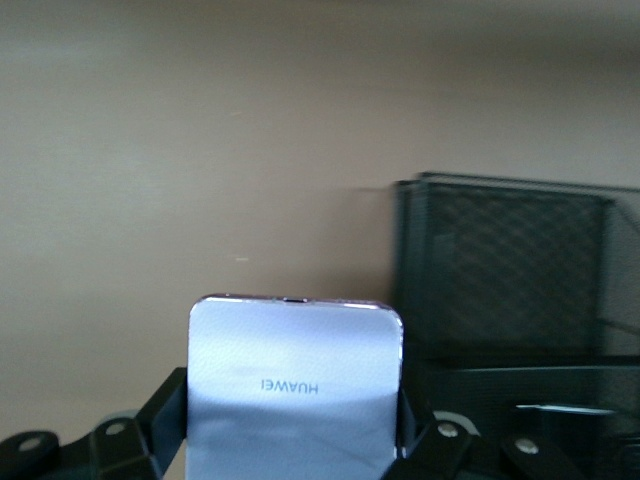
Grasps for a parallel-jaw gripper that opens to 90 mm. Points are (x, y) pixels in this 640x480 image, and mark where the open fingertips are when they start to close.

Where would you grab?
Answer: [[475, 200], [477, 167]]

